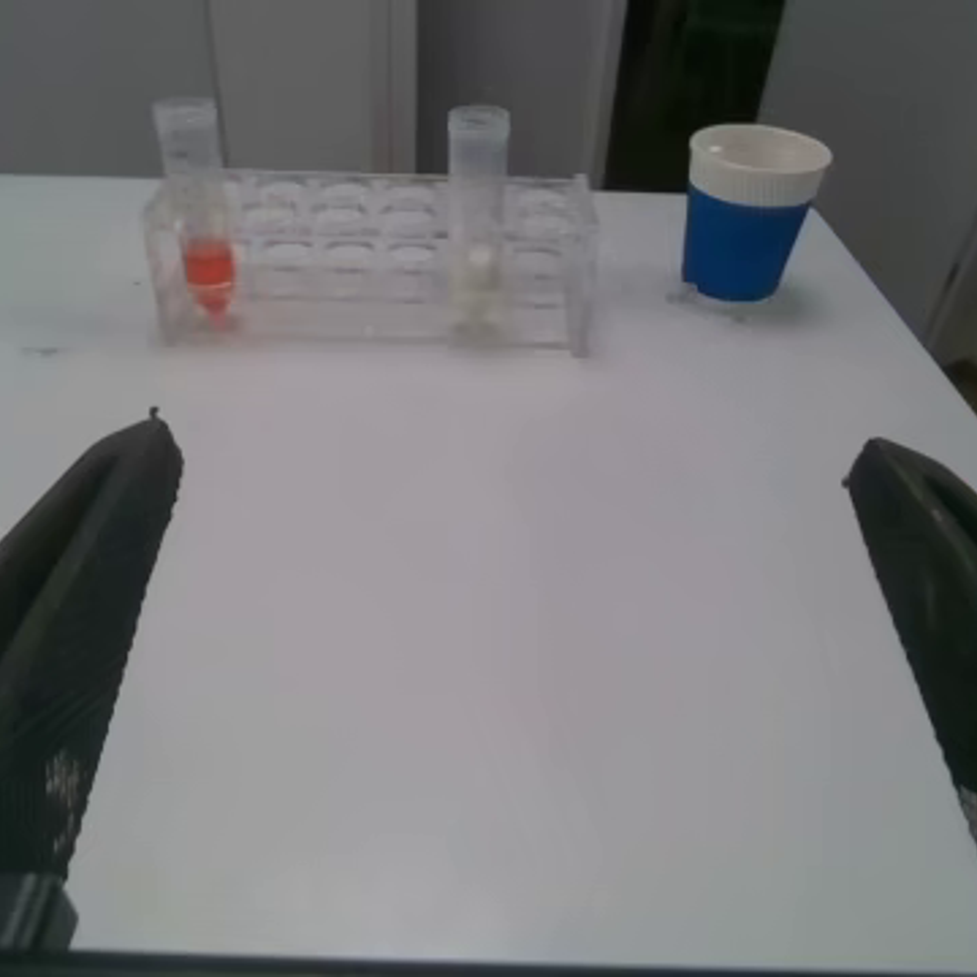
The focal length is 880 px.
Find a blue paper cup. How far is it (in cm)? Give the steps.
Location: (758, 164)
Opposite edges: (750, 299), (761, 125)
Size in pixels = √((761 - 750)² + (299 - 125)²) = 174 px
Actual size ≈ 10.2 cm
Distance = focal length · actual size / size in pixels = 880 · 10.2 / 174 = 51.6 cm
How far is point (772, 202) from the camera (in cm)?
48.2
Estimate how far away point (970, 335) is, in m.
1.683
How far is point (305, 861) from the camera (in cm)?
26.7
